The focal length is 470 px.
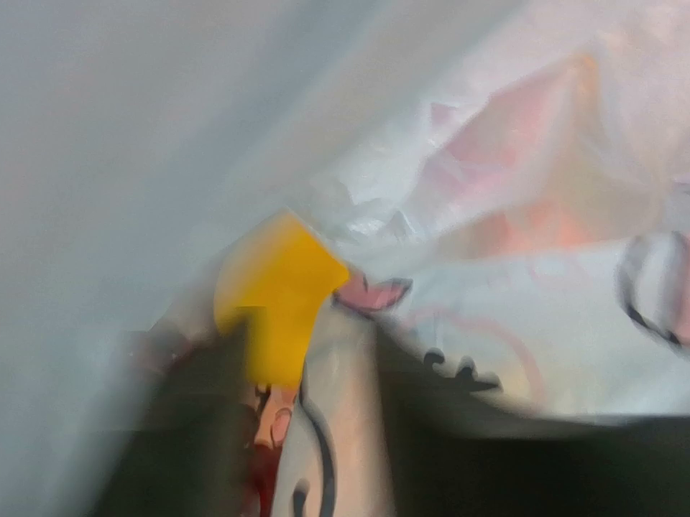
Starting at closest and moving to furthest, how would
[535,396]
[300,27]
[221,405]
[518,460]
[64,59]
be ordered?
[518,460] → [221,405] → [64,59] → [535,396] → [300,27]

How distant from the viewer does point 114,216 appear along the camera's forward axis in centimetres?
19.9

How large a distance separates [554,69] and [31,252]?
0.259 m

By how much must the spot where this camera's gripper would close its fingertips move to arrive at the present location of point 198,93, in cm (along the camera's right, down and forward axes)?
(-5.9, -10.0, 7.2)

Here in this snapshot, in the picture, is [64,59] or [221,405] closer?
[221,405]

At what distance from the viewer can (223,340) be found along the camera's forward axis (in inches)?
4.41

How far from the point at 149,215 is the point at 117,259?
2.5 cm

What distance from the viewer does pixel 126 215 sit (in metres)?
0.203

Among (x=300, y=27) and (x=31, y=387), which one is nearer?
(x=31, y=387)

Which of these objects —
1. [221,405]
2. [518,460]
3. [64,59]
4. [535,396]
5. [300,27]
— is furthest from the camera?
[300,27]

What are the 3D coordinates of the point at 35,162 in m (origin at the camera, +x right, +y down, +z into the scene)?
(-0.124, -0.038, 0.177)

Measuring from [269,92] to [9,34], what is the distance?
4.42 inches

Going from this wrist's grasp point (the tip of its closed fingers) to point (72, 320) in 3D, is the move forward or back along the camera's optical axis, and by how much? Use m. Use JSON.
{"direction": "forward", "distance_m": 0.043}

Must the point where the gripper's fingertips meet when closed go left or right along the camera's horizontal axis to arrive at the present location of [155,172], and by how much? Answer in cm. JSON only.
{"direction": "left", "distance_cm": 7.6}

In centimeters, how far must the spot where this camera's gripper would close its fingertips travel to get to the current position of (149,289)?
10.4

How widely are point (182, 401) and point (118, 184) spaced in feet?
0.504

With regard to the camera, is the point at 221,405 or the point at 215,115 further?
the point at 215,115

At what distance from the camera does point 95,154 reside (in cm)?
19.2

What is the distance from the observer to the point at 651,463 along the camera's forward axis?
3.4 centimetres

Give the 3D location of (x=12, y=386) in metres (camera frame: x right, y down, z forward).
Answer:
(-0.136, 0.053, 0.180)

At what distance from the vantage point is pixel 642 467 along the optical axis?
0.034 m

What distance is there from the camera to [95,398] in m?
0.203

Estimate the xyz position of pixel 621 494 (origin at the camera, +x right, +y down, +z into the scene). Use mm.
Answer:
(21, 18, 37)

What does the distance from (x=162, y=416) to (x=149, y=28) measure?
194 mm

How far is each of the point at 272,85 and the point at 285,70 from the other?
1.1 cm

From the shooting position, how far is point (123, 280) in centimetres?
20.5

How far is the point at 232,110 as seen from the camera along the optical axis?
233 millimetres
